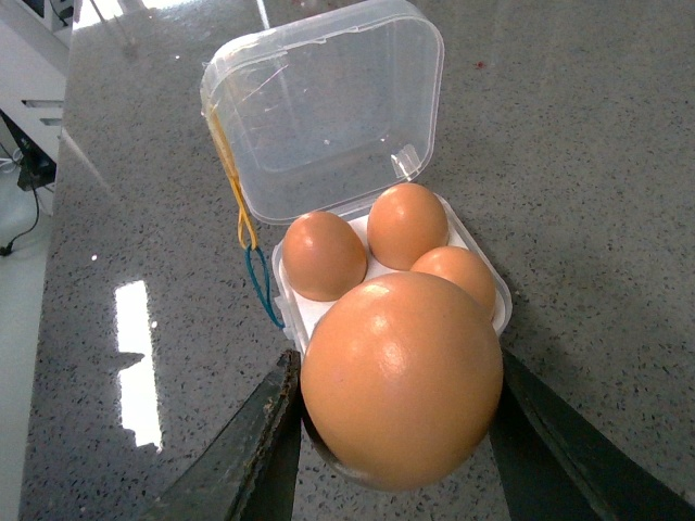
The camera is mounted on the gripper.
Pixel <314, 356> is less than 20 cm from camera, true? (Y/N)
Y
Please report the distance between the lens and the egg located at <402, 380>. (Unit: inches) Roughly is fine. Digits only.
3
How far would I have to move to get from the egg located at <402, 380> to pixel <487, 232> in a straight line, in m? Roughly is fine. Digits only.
0.20
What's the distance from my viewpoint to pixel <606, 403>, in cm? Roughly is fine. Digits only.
20
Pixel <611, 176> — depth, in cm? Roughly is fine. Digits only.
28
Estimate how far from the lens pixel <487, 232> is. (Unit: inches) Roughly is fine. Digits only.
10
